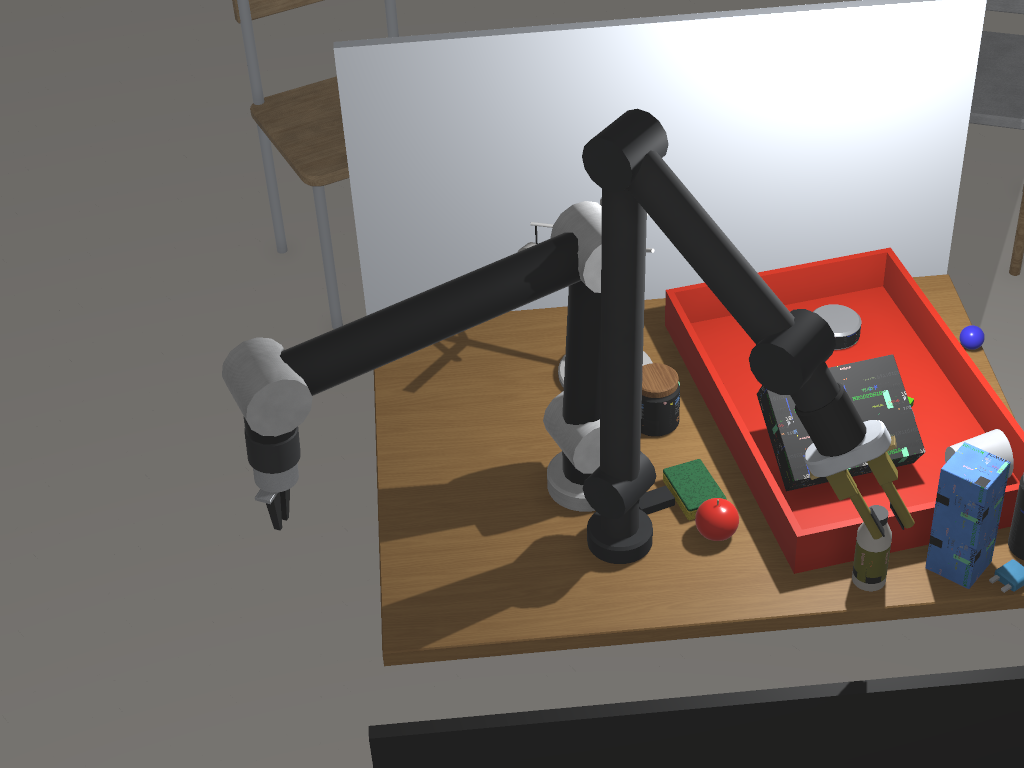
> How far is the ball seen at column 972, row 337 located from the block seen at column 656, row 500 (m)?
0.63 meters
> From the camera's point of view, is the ball seen at column 972, row 337 more than 3.7 meters away? Yes or no?
no
> how far apart the charger seen at column 1009, row 576 and point column 137, row 237
I need it in m.
2.96 meters
> Is the charger seen at column 1009, row 576 further back in the scene than point column 986, row 157? Yes or no?
no
> Which is nearer to us in this shot, point column 137, row 237 or point column 511, row 501?
point column 511, row 501
> What's the distance to the block seen at column 656, row 500 from the camera position (m)?
2.59 meters
